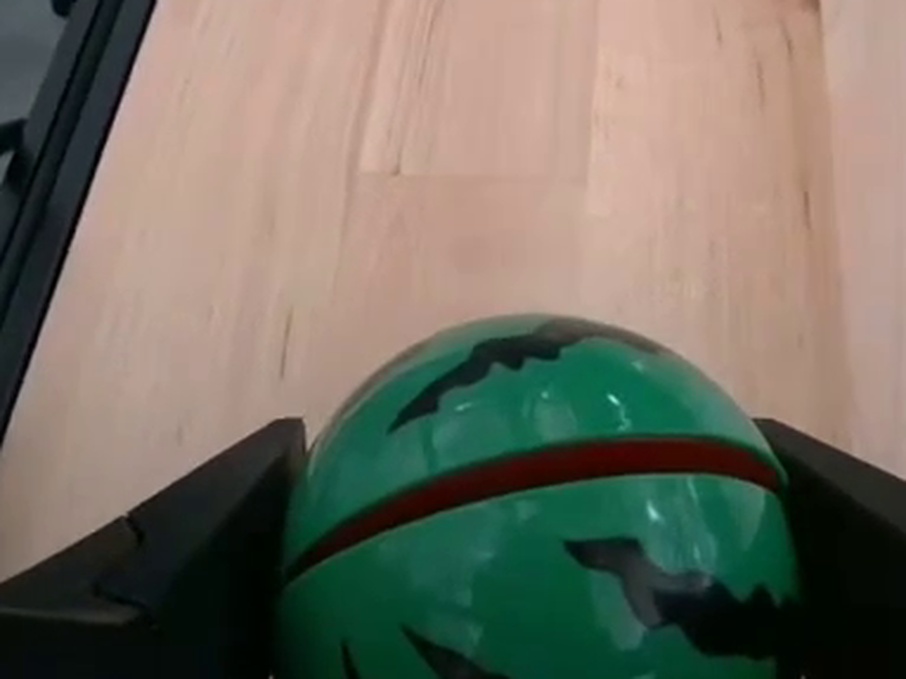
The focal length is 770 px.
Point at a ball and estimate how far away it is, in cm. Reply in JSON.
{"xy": [545, 578], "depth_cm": 6.8}
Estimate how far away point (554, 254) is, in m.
0.141
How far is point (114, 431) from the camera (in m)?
0.137
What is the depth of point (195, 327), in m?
0.143
